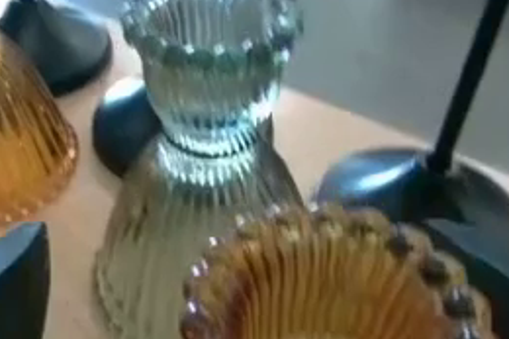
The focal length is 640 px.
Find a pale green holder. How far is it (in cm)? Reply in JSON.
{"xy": [204, 93], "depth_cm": 13.3}
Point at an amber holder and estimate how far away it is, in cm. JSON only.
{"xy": [339, 338], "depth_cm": 9.6}
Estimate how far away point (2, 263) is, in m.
0.086
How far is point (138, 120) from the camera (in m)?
0.228
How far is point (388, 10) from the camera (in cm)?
236.0
